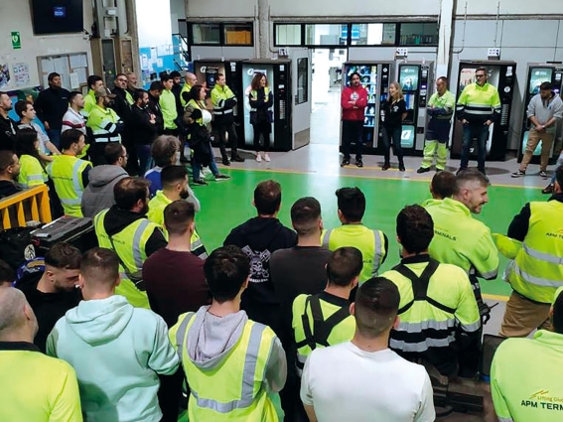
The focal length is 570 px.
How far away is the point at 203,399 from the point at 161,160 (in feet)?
12.3

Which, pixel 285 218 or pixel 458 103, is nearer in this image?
pixel 285 218

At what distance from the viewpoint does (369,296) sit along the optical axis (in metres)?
2.20

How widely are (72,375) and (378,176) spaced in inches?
328

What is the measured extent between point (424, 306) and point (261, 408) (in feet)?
3.19

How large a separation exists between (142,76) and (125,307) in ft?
37.8

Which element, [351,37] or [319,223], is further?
[351,37]

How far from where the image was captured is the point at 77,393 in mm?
2308

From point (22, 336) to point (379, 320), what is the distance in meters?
1.46

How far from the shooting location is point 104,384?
2.59 meters

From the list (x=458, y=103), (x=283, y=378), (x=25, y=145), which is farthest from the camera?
(x=458, y=103)

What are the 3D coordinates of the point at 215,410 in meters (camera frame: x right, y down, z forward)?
(-0.29, 0.88, 2.50)

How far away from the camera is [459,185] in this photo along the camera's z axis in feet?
12.3

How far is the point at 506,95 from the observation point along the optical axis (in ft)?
35.0

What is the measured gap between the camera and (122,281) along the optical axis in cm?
392

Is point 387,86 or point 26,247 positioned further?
point 387,86

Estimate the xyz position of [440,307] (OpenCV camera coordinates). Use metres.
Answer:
(0.81, 0.49, 2.89)

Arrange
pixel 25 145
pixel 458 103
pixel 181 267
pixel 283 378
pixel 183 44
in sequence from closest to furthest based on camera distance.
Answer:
pixel 283 378
pixel 181 267
pixel 25 145
pixel 458 103
pixel 183 44

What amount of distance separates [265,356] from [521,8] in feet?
36.5

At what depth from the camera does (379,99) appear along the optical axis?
11.2m

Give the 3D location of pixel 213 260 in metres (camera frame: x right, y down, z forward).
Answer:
(-0.31, 0.23, 2.61)

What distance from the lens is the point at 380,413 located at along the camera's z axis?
2.12m

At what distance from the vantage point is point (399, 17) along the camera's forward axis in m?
12.1
